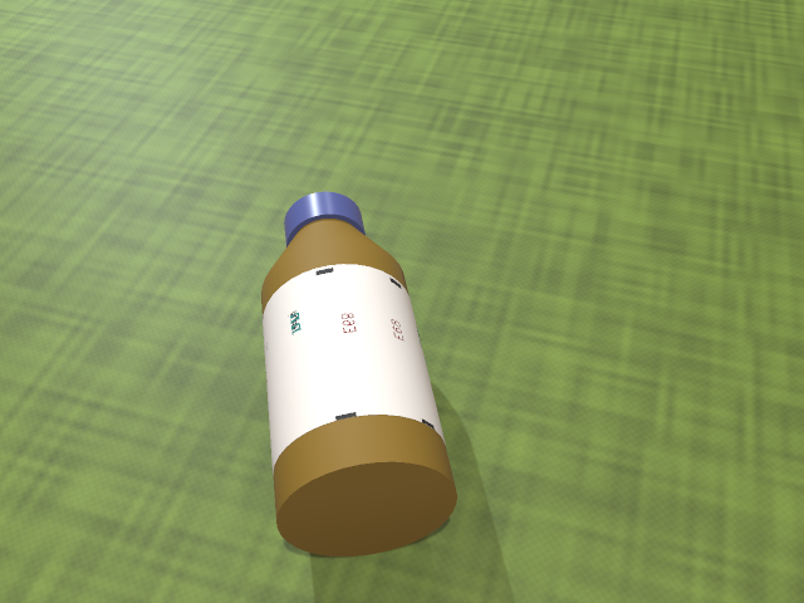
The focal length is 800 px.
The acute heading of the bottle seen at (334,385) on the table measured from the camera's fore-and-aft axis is 10 deg.
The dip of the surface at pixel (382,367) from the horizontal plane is 21 deg.
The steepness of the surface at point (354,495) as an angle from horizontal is 90 deg.
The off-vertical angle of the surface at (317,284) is 76 deg.
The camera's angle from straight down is 43 deg.
